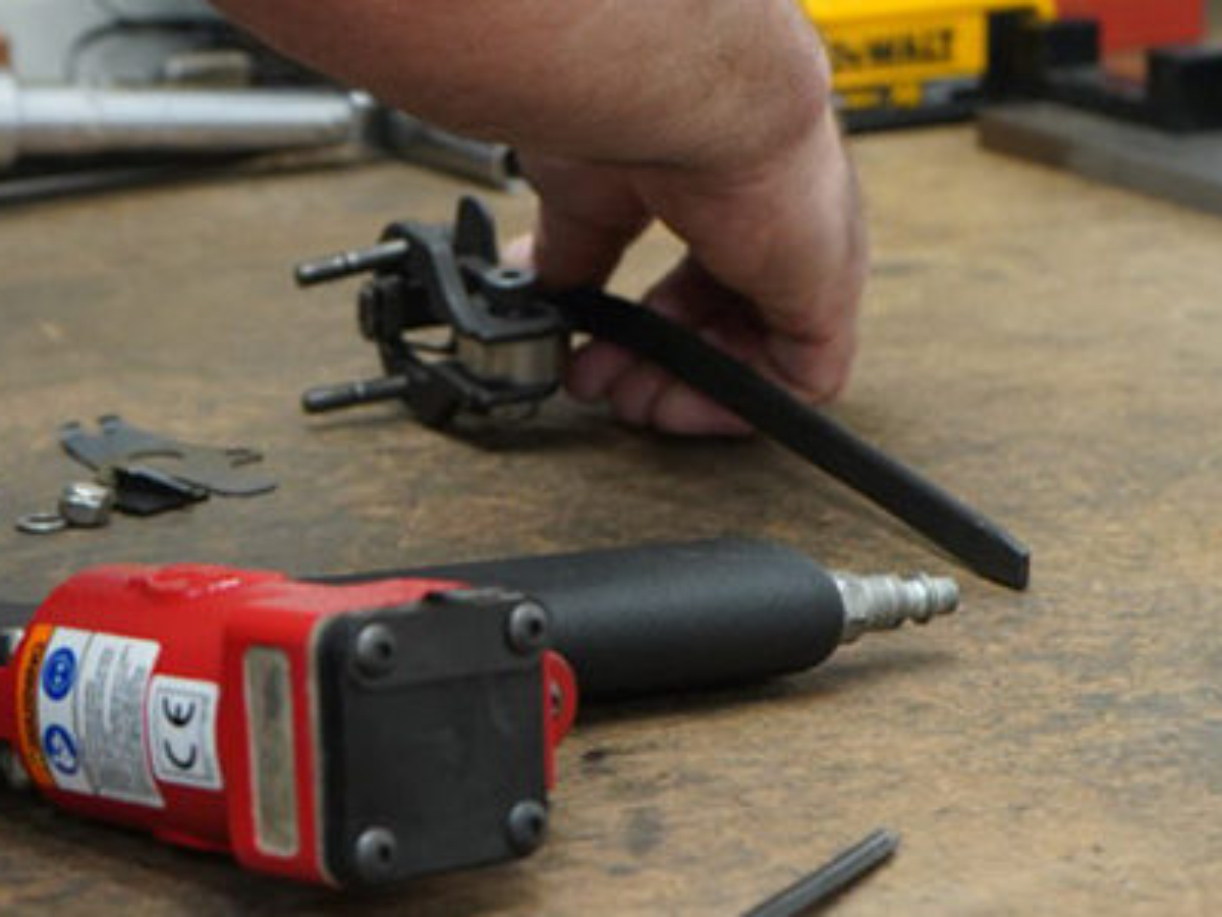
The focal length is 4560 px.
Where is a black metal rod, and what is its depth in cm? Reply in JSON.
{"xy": [808, 432], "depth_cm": 116.9}
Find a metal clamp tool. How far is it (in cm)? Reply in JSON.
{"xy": [536, 346], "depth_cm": 123.6}
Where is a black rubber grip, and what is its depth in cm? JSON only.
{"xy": [667, 612], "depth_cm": 99.5}
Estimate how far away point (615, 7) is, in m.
1.04
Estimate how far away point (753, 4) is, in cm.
108.2
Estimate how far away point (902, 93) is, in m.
1.67
